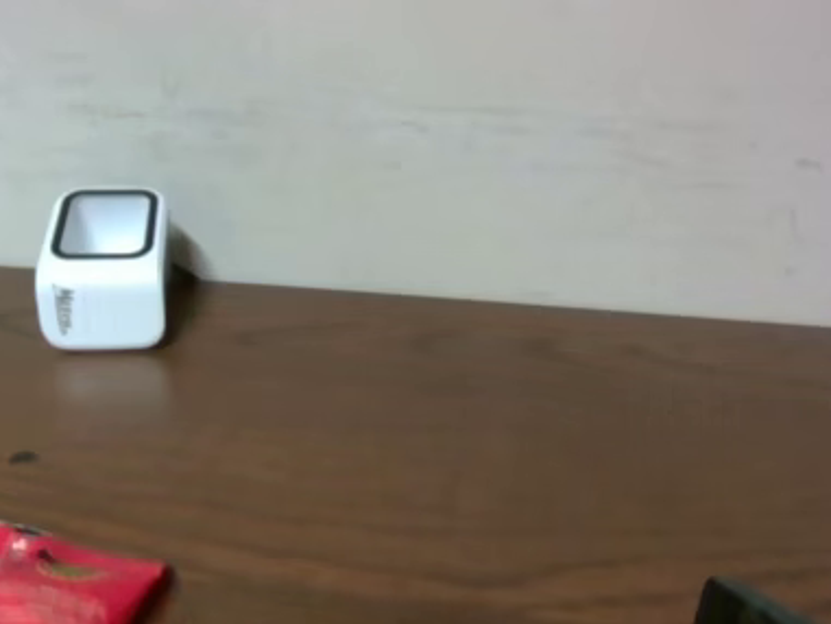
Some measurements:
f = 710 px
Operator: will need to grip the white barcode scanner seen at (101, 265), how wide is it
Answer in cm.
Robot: Somewhere near 8.6 cm.
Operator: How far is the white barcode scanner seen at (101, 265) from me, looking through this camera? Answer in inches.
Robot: Maybe 18.9 in.
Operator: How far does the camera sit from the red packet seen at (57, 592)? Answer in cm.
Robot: Looks like 27.1 cm.
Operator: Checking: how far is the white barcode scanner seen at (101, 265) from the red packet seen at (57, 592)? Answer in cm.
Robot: Looks like 27.0 cm.
